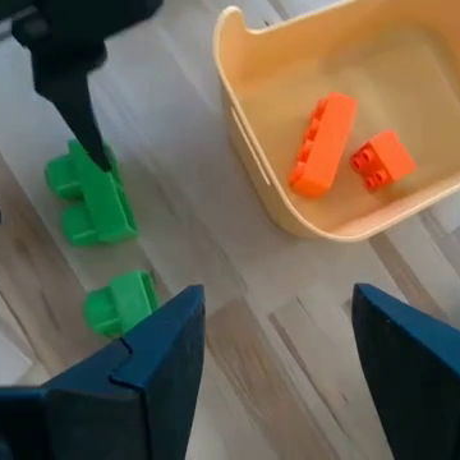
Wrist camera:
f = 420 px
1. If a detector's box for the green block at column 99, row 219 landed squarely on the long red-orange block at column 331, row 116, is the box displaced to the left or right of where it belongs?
right
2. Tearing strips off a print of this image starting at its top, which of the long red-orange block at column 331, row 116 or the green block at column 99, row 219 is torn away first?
the long red-orange block
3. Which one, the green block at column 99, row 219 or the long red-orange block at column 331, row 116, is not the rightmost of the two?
the green block
